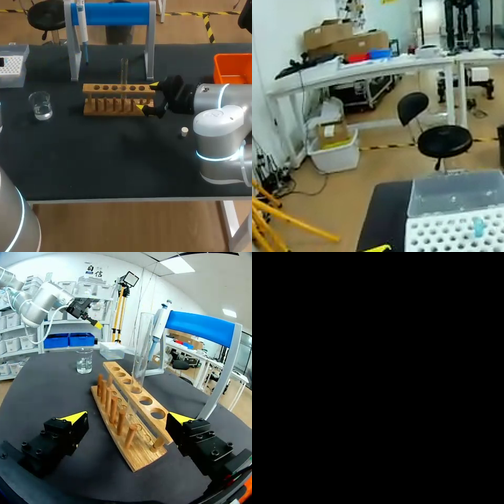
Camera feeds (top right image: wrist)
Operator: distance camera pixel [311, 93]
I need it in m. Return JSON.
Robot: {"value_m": 3.01}
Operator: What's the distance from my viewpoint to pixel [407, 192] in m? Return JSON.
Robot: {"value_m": 0.40}
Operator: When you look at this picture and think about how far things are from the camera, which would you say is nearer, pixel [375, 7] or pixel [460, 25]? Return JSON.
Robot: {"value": "pixel [460, 25]"}
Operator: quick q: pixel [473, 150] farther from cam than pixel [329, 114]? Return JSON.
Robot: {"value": false}
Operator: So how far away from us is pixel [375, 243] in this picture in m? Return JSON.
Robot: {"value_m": 0.31}
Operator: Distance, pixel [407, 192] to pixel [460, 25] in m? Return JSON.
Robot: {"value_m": 2.83}
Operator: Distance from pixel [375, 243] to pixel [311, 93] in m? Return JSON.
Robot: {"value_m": 2.87}
